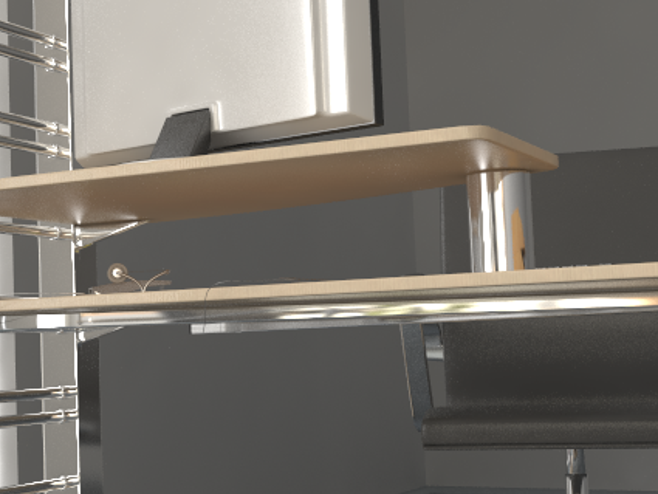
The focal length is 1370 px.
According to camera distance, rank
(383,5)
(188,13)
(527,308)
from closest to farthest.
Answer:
1. (527,308)
2. (188,13)
3. (383,5)

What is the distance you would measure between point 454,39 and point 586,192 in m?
3.56

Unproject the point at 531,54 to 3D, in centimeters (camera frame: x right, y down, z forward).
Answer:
(88, -85, 621)

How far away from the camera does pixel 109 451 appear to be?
3.88 meters

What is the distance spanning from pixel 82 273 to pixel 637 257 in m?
1.15

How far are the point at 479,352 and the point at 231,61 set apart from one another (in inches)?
46.5

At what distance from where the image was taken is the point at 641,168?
9.49 feet

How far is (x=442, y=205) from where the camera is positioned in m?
2.94

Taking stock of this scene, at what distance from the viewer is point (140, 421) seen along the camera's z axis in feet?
13.3

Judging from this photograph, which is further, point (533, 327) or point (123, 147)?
point (533, 327)

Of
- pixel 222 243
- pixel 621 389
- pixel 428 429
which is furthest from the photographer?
pixel 222 243

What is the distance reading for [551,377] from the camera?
110 inches

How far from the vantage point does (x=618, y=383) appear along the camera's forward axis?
2786mm

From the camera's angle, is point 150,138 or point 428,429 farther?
point 428,429

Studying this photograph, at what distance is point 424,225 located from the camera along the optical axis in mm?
6364

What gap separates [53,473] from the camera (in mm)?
2247

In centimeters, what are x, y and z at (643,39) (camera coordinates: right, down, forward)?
(131, -88, 603)

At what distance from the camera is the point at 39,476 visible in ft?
11.7

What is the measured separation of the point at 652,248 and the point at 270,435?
2.30 m

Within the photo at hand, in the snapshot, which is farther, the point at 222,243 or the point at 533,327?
the point at 222,243

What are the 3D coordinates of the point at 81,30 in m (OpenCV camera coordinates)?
(-0.36, -0.32, 2.00)

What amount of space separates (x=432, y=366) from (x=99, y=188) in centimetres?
465

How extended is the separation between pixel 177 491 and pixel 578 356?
181 cm
